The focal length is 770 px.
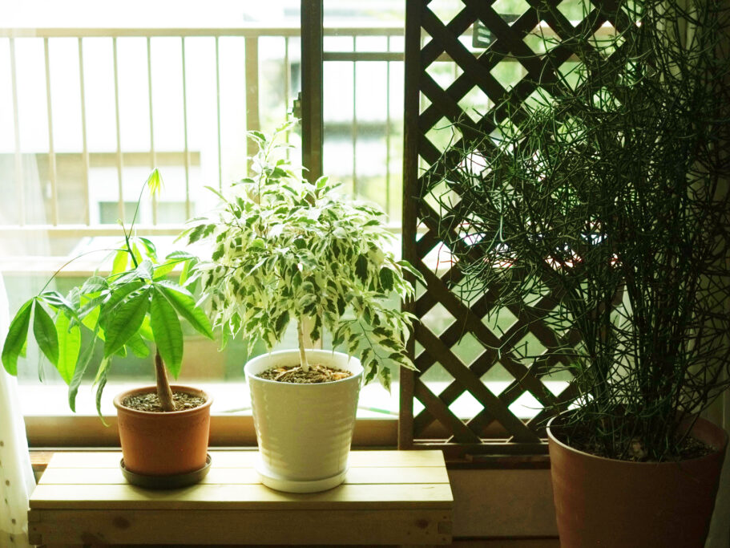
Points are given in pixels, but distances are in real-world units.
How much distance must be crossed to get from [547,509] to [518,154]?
1.01 meters

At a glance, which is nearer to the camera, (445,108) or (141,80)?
(445,108)

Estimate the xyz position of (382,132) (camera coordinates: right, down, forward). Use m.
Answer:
(0.05, -0.39, 2.10)

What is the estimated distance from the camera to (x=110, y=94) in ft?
9.28

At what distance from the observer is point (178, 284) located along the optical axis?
5.80 feet

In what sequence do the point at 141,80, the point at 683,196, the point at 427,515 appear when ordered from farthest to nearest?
the point at 141,80 → the point at 427,515 → the point at 683,196

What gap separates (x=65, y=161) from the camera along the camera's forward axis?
2.87 m

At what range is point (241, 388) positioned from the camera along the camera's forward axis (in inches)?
103

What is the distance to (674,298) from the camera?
1.51m

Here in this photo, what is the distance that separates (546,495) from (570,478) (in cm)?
50

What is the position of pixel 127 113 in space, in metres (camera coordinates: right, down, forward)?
(-0.89, -0.60, 2.87)

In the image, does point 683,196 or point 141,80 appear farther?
point 141,80

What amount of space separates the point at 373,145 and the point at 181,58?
3.69 ft

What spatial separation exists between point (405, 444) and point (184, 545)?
0.67 meters

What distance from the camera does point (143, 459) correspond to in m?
1.77

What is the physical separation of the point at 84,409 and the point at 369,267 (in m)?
1.06

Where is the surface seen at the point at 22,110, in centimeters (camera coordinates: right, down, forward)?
(-99, -47, 221)

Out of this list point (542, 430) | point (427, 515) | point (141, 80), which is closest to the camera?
point (427, 515)

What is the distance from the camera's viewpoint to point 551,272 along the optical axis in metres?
1.57

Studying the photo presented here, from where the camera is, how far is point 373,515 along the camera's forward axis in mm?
1749

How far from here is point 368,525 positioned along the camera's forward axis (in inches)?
68.9

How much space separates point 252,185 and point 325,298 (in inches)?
12.2
